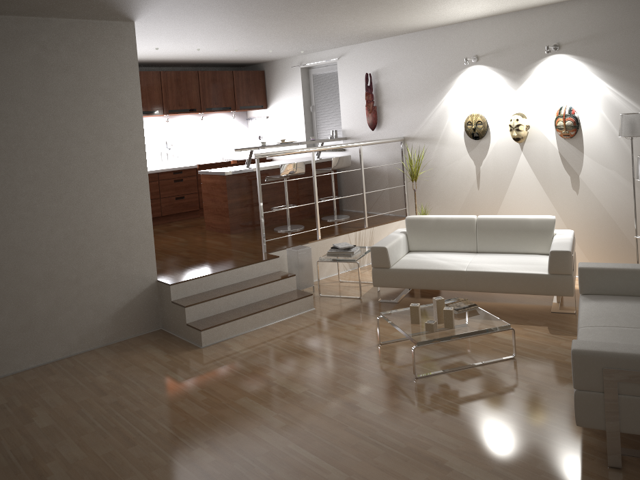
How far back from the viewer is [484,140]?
670 centimetres

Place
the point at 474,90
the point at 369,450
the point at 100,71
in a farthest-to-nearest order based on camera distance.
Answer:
the point at 474,90 → the point at 100,71 → the point at 369,450

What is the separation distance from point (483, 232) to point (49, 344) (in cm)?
397

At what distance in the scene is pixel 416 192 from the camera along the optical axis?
7634mm

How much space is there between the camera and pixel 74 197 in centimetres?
505

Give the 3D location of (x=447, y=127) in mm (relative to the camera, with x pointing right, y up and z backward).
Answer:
(1536, 1344, -7050)

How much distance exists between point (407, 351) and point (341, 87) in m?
4.69

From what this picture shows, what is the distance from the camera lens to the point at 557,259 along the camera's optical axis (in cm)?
503

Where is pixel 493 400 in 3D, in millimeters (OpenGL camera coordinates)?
(1075, -979, -3882)

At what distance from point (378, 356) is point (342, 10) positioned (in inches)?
120

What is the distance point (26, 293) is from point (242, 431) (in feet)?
7.55

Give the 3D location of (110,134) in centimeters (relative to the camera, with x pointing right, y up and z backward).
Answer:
(-182, 91, -517)

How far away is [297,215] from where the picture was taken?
8237 mm

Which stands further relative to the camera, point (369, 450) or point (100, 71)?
point (100, 71)

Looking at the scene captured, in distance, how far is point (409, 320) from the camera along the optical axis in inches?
183

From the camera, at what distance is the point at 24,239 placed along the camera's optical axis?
15.9ft

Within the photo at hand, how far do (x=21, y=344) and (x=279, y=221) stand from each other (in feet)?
12.2

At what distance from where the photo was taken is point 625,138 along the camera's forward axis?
5526 millimetres

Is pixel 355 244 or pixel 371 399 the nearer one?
pixel 371 399

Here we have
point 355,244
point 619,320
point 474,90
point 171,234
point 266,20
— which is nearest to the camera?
point 619,320

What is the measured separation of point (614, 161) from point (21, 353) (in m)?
5.48

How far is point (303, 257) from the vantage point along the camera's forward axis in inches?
248

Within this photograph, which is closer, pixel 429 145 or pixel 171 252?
pixel 171 252
